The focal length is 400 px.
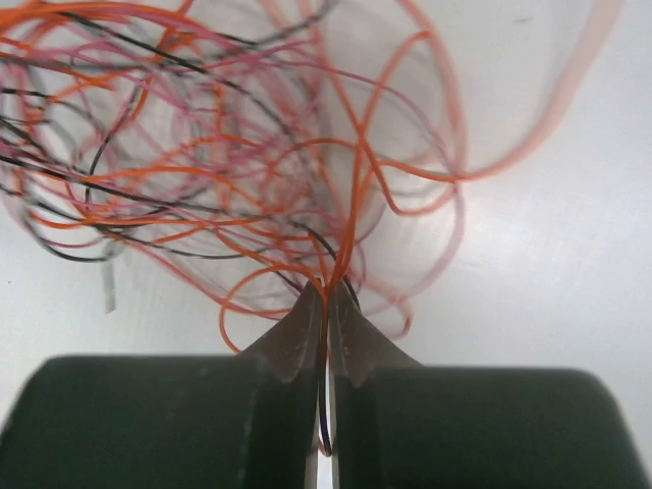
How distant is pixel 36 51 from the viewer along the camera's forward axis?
16.1cm

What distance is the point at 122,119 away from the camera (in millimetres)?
165

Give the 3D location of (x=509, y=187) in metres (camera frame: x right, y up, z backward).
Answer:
(0.077, 0.026, -0.166)

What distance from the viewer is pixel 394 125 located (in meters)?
0.164

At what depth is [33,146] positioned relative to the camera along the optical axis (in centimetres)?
17.0

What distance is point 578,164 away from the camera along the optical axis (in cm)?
16.3

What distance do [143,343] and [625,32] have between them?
0.802ft

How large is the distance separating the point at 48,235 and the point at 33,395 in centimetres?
18.2

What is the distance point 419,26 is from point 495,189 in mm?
73

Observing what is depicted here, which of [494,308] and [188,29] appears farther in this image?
[494,308]

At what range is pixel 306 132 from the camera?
0.164 m

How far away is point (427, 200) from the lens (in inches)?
6.66

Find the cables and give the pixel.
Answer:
(225, 164)

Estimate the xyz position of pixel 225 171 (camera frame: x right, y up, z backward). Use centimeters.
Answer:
(-4.3, 3.3, -16.9)

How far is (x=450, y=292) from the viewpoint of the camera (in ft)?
0.580

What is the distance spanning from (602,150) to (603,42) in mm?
41
